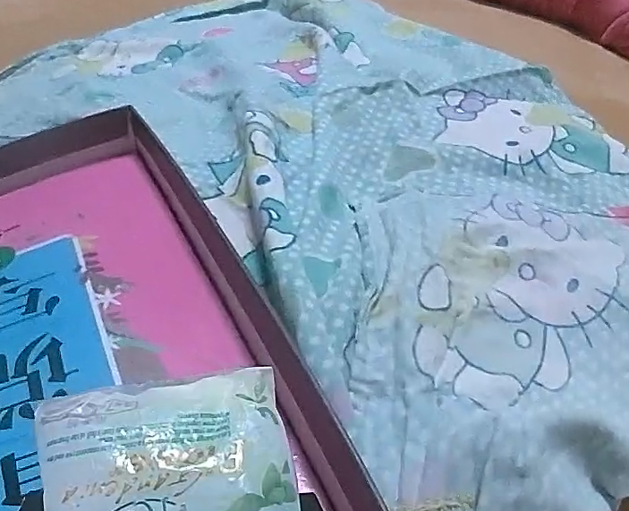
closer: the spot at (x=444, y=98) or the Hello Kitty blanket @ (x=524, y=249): the Hello Kitty blanket @ (x=524, y=249)
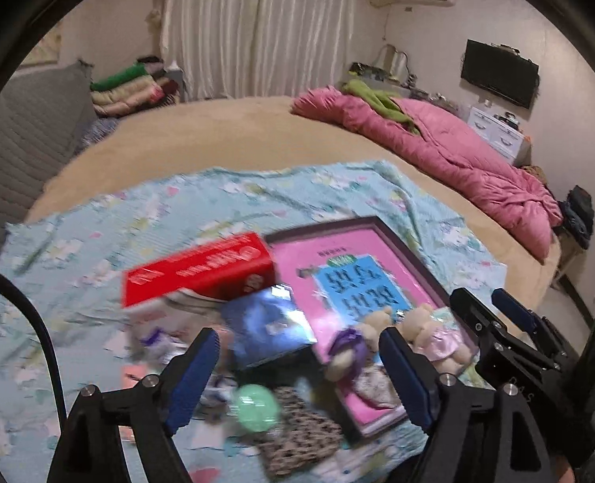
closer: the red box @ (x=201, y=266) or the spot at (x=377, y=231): the red box @ (x=201, y=266)
